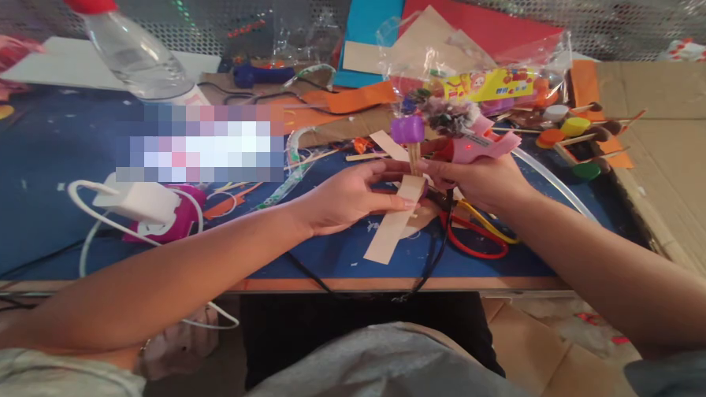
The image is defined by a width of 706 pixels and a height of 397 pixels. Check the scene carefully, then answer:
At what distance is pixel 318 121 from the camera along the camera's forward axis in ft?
1.385

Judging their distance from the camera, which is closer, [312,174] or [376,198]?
[376,198]

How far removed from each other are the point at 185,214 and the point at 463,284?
0.346 m

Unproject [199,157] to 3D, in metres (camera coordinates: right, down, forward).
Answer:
(-0.199, -0.069, 0.339)

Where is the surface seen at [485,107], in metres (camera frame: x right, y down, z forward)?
(0.220, -0.198, 0.417)

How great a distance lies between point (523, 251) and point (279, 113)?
421mm

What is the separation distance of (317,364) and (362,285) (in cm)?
16.0

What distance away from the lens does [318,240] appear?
305 mm

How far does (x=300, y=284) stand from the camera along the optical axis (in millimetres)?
280

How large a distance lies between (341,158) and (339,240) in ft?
0.570

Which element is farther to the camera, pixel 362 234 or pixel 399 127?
pixel 362 234

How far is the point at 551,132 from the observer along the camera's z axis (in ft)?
1.258

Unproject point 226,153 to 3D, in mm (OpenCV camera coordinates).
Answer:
(-175, -82, 361)

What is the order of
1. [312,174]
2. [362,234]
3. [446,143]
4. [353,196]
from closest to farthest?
[353,196], [446,143], [362,234], [312,174]

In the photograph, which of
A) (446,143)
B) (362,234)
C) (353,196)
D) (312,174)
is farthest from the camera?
(312,174)

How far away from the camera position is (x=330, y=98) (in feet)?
1.388

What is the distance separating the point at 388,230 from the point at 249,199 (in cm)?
20.7

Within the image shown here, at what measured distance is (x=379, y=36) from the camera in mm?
384

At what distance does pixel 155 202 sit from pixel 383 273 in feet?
0.923

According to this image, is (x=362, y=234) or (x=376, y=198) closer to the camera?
(x=376, y=198)

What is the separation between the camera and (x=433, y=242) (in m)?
0.305

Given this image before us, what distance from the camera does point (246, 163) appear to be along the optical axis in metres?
0.374

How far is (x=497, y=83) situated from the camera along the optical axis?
15.43 inches
